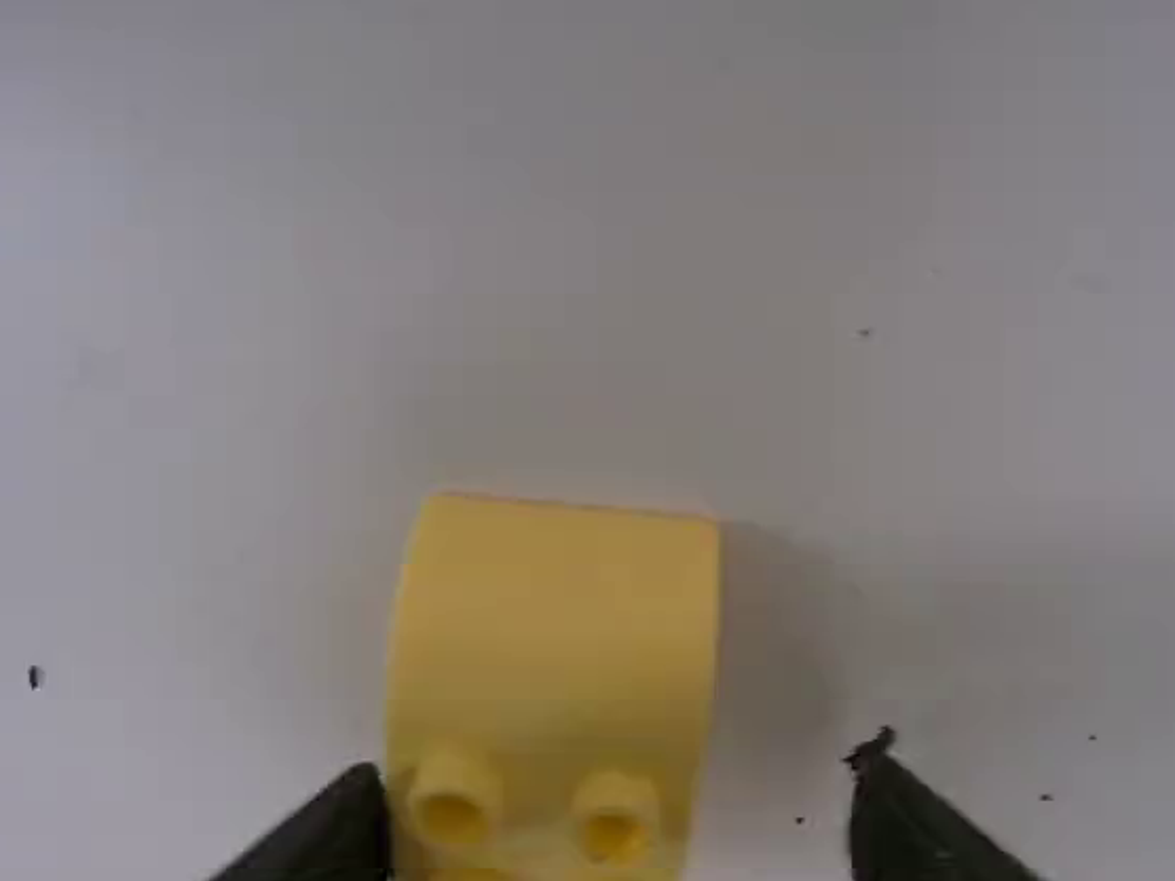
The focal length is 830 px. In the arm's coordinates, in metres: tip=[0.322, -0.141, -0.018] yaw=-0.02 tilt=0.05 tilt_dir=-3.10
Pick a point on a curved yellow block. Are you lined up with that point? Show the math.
Curved yellow block: at (558, 624)
Spot straight below the gripper: (620, 803)
Offset right in the image: about -0.006 m
Offset up in the image: about 0.027 m
Image right, in the arm's axes = (cos(yaw), sin(yaw)) = (cos(-0.02), sin(-0.02)) = (1.000, -0.020)
Image up, in the arm's axes = (-sin(yaw), cos(yaw)) = (0.020, 1.000)
Move = offset right * image right + offset up * image up = -0.006 * (1.000, -0.020) + 0.027 * (0.020, 1.000) = (-0.005, 0.027) m
Goal = tip + move = (0.322, -0.141) + (-0.005, 0.027) = (0.317, -0.114) m
Length of the move = sqrt((-0.005)^2 + 0.027^2) = 0.027 m
Lined up (within 0.02 m)? 0.027 >= 0.02, so no
